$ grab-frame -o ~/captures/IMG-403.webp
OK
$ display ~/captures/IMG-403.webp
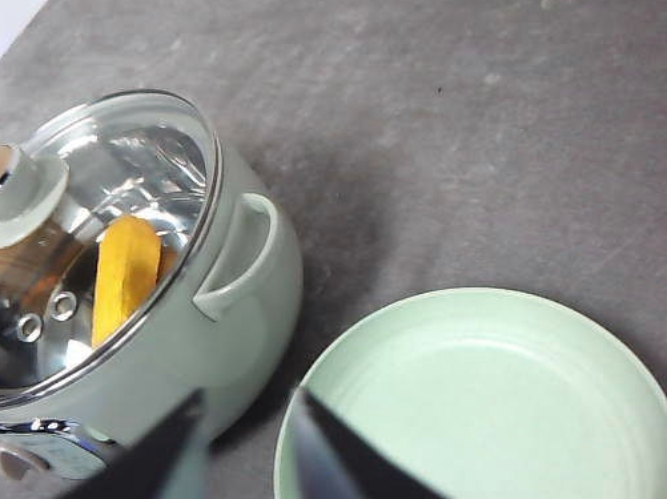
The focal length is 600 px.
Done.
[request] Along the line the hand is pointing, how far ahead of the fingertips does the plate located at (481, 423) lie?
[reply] 16.3 cm.
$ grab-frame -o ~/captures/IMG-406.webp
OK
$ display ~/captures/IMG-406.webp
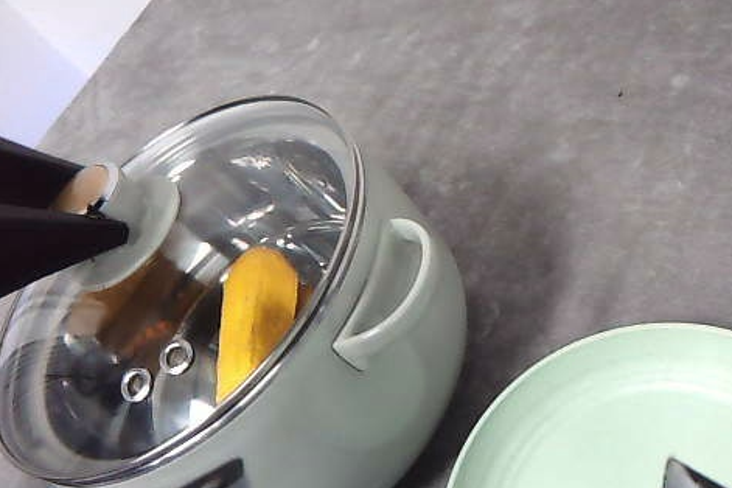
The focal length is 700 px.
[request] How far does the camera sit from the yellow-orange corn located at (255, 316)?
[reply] 40.6 cm.
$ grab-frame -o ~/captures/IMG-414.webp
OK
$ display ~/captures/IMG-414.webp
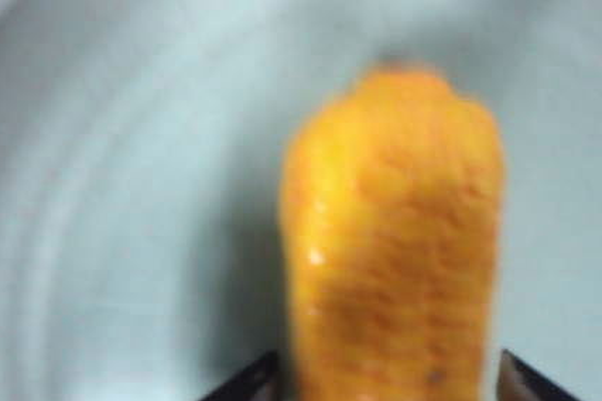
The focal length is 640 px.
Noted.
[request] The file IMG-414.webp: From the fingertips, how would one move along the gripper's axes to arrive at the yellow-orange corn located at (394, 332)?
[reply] Right by 0.1 cm / up by 2.2 cm / back by 2.4 cm.
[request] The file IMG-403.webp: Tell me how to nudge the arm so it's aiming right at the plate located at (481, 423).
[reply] Right by 12.5 cm / down by 11.6 cm.
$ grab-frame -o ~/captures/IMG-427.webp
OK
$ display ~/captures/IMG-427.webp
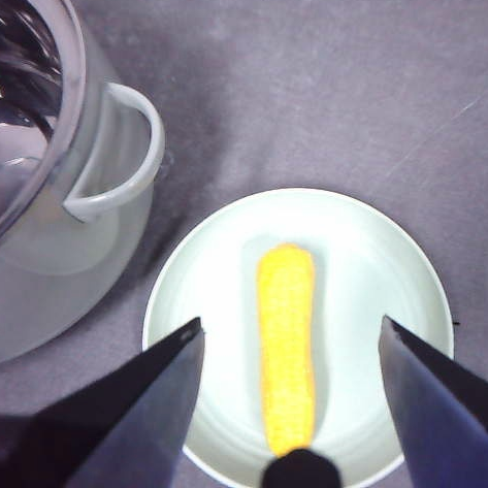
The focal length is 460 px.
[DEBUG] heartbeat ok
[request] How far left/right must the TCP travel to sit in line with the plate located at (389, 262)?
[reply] Right by 6.9 cm.
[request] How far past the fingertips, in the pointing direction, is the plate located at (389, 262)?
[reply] 18.8 cm.
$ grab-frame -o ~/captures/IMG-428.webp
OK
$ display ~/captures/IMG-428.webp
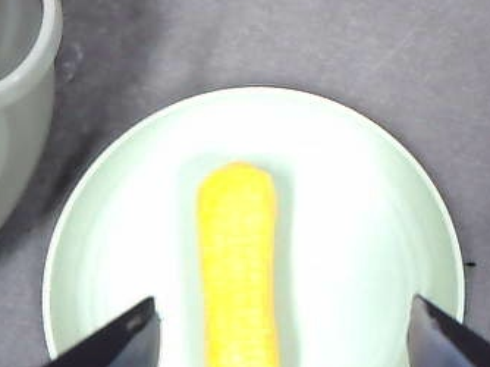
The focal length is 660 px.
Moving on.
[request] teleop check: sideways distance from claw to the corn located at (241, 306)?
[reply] Left by 2.0 cm.
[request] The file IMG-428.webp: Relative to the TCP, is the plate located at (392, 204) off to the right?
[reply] Yes.
